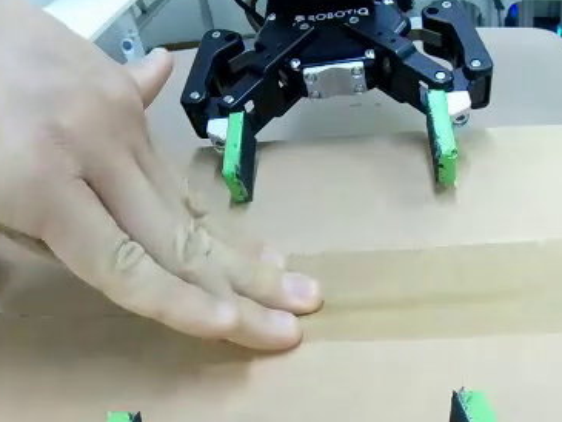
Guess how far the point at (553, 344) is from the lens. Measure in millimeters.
166

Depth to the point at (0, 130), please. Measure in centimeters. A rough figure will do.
14

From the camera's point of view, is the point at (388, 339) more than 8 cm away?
Yes

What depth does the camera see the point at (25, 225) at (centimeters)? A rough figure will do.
15

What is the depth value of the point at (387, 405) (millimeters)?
158

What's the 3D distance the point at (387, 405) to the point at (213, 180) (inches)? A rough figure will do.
6

